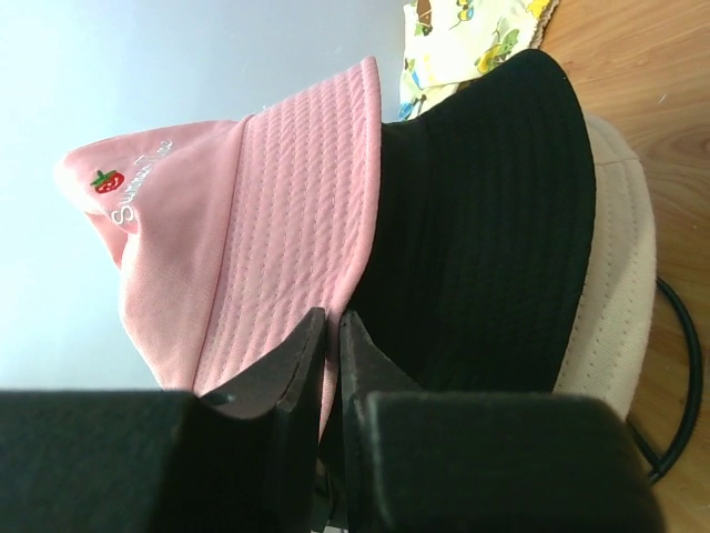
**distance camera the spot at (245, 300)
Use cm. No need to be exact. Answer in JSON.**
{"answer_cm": 15}

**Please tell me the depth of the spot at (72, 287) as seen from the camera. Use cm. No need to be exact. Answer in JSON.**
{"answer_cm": 73}

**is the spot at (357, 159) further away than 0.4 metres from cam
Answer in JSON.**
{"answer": false}

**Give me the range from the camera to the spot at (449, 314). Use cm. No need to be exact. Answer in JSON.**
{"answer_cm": 15}

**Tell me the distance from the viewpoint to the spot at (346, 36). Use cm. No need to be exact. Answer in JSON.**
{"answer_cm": 70}

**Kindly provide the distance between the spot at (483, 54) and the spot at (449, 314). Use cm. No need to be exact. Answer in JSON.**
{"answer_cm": 49}

